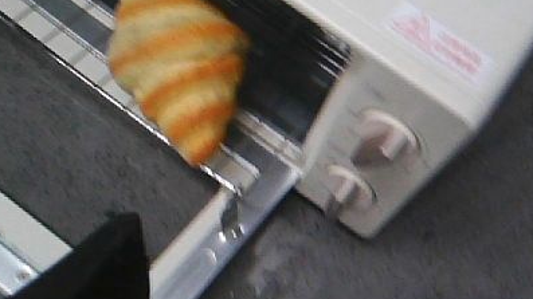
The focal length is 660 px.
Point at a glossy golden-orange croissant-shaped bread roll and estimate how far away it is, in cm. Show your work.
Pixel: (176, 52)
Edges: (130, 92), (217, 9)
Apparent span = sqrt((217 - 130)**2 + (92 - 9)**2) = 120 px
Physical span ~ 6.9 cm
Distance = focal length * physical span / apparent span = 660 * 6.9 / 120 = 38.0 cm
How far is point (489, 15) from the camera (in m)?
0.335
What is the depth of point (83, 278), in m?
0.088
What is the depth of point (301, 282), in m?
0.443
